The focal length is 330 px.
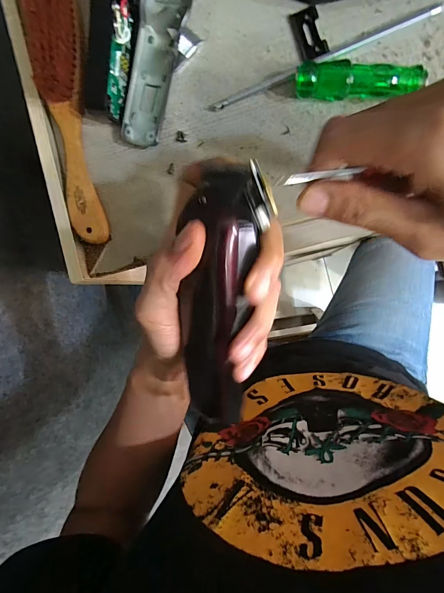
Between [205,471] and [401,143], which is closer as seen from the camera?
[401,143]

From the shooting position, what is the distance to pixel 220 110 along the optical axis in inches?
11.10

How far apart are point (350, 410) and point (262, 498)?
14.5 cm

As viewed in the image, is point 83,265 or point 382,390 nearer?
point 83,265

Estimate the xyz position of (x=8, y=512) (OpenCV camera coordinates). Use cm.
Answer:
(-27.8, 28.0, 43.5)

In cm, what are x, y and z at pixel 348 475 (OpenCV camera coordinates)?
(9.3, 13.2, 24.8)

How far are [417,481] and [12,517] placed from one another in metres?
0.49

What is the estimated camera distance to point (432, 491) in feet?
0.71

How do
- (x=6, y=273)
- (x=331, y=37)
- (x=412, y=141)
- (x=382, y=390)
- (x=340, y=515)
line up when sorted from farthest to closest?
1. (x=6, y=273)
2. (x=382, y=390)
3. (x=331, y=37)
4. (x=340, y=515)
5. (x=412, y=141)

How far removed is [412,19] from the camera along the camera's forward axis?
0.26 metres

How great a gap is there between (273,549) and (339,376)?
0.24m

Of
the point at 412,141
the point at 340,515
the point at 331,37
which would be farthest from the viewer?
the point at 331,37

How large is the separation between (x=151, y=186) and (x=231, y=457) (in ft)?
0.81

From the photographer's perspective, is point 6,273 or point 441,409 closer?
point 441,409

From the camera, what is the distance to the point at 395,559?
0.18 m

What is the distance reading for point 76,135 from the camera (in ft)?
0.95

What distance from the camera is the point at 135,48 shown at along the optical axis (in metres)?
0.28

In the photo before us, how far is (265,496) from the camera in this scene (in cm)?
23.7

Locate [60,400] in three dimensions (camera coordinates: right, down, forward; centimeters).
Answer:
(-28.0, 18.1, 58.2)

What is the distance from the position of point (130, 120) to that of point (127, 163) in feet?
0.11

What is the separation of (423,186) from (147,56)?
25.2cm

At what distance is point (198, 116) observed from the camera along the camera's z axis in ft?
0.94

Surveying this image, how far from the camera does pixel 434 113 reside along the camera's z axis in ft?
0.44
